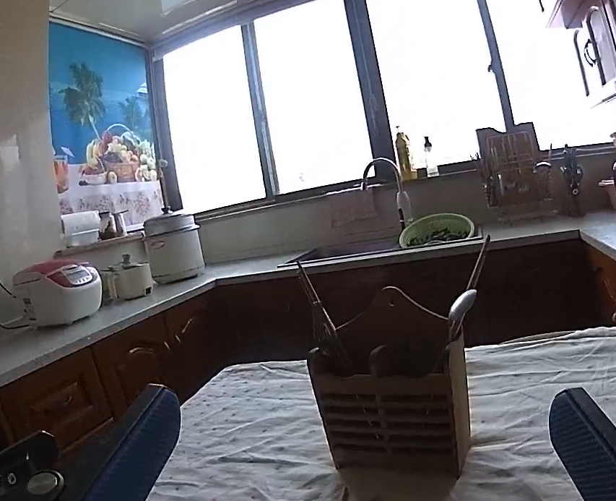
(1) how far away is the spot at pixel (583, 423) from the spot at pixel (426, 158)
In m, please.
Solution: 2.06 meters.
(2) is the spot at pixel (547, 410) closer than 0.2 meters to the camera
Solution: No.
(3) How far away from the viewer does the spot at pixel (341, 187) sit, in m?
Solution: 2.32 meters.
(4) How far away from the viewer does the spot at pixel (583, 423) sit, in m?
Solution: 0.08 meters.
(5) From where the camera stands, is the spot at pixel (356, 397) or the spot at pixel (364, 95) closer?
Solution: The spot at pixel (356, 397).
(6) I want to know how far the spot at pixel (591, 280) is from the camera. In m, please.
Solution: 1.21 meters.
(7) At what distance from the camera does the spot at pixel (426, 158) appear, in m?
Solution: 2.03 meters.
